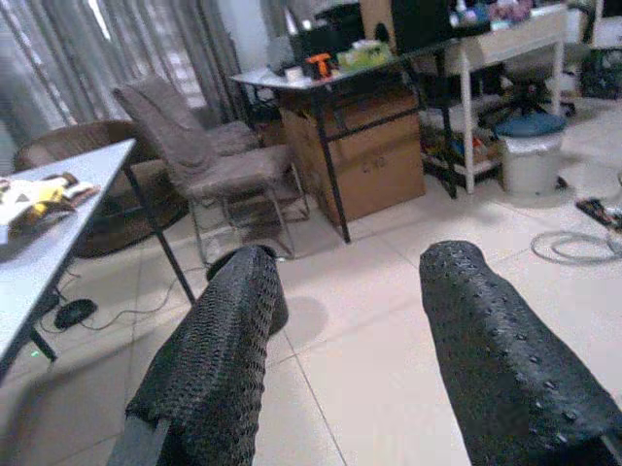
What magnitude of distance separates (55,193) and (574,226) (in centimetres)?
162.8

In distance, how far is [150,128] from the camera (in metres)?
1.584

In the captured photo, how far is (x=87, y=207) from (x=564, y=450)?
2.873 ft

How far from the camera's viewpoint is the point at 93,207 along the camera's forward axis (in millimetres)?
795

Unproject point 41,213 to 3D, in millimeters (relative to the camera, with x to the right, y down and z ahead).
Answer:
(-515, -41, 746)

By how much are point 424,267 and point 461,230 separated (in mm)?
1610

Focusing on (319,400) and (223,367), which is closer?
(223,367)

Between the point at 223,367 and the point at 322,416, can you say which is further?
the point at 322,416

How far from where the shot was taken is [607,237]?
1.365 meters

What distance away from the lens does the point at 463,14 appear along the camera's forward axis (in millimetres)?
1665

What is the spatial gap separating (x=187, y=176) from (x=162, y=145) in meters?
0.158

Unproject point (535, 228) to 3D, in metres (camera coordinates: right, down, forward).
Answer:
(0.849, -0.022, 1.511)

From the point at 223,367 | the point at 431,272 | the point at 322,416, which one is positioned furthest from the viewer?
the point at 322,416

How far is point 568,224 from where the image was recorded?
1477 millimetres

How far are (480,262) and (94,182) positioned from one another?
102.8cm

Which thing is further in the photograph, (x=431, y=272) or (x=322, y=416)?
(x=322, y=416)

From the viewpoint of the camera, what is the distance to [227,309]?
73 mm

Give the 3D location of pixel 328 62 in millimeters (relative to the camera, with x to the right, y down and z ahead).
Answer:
(53, -645, 1483)

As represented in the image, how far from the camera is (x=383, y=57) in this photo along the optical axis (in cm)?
152.0

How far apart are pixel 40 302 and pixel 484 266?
59.2 cm

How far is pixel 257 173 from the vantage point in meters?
1.589

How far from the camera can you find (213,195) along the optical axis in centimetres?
166.3

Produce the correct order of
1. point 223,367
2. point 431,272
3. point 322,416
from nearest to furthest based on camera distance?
point 223,367, point 431,272, point 322,416
